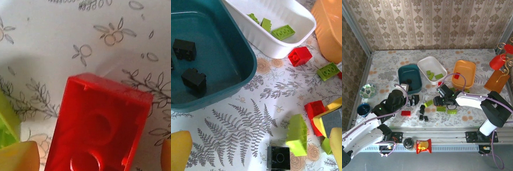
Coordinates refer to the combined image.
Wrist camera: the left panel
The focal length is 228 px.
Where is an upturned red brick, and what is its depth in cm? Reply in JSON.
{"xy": [96, 147], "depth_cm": 8.6}
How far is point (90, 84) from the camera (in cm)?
8.3
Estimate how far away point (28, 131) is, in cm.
12.0
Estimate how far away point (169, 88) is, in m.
0.097
